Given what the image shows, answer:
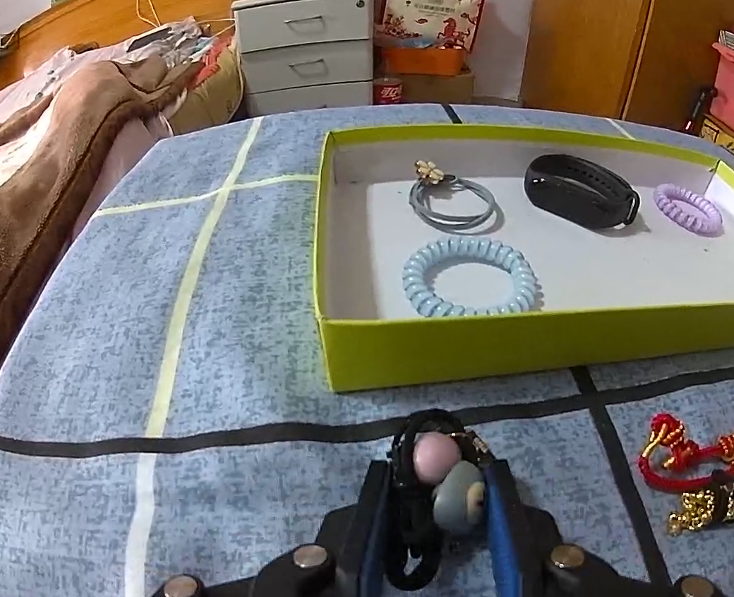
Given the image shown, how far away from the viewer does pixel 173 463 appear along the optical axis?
0.413 feet

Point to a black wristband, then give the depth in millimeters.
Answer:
[584, 193], 198 millimeters

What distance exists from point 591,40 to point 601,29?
0.067 m

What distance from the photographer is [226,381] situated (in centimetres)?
14.9

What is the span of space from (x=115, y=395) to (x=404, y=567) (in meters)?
0.125

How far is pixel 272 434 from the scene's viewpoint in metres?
0.132

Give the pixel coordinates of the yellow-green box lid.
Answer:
(584, 349)

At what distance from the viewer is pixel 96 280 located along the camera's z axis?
20.1 cm

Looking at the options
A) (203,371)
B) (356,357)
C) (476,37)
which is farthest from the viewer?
(476,37)

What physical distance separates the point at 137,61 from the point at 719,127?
1.580 m

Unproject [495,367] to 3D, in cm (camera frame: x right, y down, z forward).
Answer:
(4.2, 2.3, 13.8)

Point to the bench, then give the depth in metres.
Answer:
(159, 511), 0.113 metres

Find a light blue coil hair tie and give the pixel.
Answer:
(471, 278)

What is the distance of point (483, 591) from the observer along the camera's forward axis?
93mm

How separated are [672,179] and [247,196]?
283mm

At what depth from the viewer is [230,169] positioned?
27.4 cm

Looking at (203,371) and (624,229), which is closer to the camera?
(203,371)

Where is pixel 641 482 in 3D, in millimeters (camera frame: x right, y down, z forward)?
(87, 58, 110)

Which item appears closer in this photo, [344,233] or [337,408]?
[337,408]

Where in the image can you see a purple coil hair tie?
[687, 207]

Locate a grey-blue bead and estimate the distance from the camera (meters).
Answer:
(458, 500), 0.098 meters

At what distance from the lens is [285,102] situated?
1221mm

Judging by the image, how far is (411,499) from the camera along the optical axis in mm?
105
